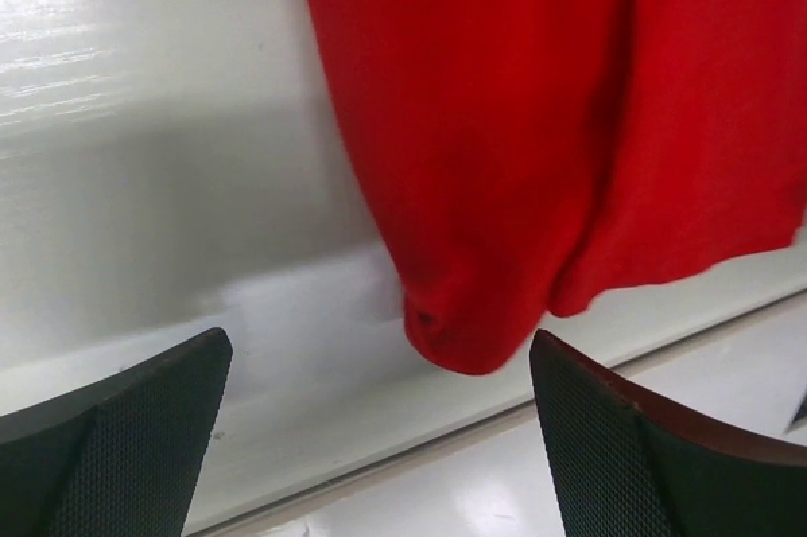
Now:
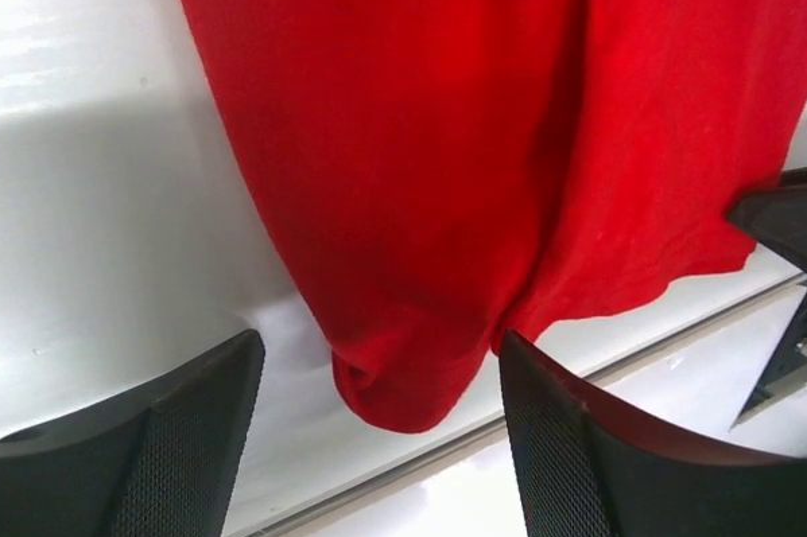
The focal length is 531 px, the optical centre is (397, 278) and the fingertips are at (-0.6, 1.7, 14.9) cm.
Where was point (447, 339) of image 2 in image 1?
[508, 293]
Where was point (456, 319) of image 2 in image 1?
[514, 274]
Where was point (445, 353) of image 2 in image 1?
[507, 304]
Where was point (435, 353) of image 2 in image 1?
[498, 304]
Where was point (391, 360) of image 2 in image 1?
[457, 310]
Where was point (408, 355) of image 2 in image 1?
[473, 305]
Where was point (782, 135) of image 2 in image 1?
out of view
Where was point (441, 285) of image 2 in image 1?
[502, 242]
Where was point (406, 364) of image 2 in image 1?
[471, 312]
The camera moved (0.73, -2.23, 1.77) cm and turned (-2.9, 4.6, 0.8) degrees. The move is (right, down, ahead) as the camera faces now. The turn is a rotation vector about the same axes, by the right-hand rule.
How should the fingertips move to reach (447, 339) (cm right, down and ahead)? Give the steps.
Match in image 1: (508, 293)
Lens distortion: small
Without the rotation = (508, 293) rotated by (2.9, -4.6, -0.8) degrees = (464, 265)
Parallax in y = 265 − 339 = -74 px
Pixels from centre = 265 − 278 = -13 px
Depth = (focal length × move down − pixels from centre × move ahead) ÷ parallax = (531 × (-2.23) − (-13) × 1.77) ÷ (-74) = (-1184.13 − (-23.01)) ÷ (-74) = -1161.12 ÷ (-74) = 15.7 cm
Right of the camera = (x − centre x) × depth ÷ focal length = (447 − 397) × 15.7 ÷ 531 = 1.5 cm
Down from the camera = (y − centre y) × depth ÷ focal length = (339 − 278) × 15.7 ÷ 531 = 1.8 cm
Offset = (right, down, depth) − fingertips = (1.5, 1.8, 15.7) − (-0.6, 1.7, 14.9) = (2.1, 0.1, 0.8) cm
Between the fingers? maybe
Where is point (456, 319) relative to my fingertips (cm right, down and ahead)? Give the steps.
Match in image 1: (514, 274)
Lens distortion: small
Without the rotation = (514, 274) rotated by (2.9, -4.6, -0.8) degrees = (470, 246)
Parallax in y = 246 − 319 = -73 px
Pixels from centre = 246 − 278 = -32 px
Depth = (focal length × move down − pixels from centre × move ahead) ÷ parallax = (531 × (-2.23) − (-32) × 1.77) ÷ (-73) = (-1184.13 − (-56.64)) ÷ (-73) = -1127.49 ÷ (-73) = 15.4 cm
Right of the camera = (x − centre x) × depth ÷ focal length = (456 − 397) × 15.4 ÷ 531 = 1.7 cm
Down from the camera = (y − centre y) × depth ÷ focal length = (319 − 278) × 15.4 ÷ 531 = 1.2 cm
Offset = (right, down, depth) − fingertips = (1.7, 1.2, 15.4) − (-0.6, 1.7, 14.9) = (2.3, -0.5, 0.5) cm
Between the fingers? maybe
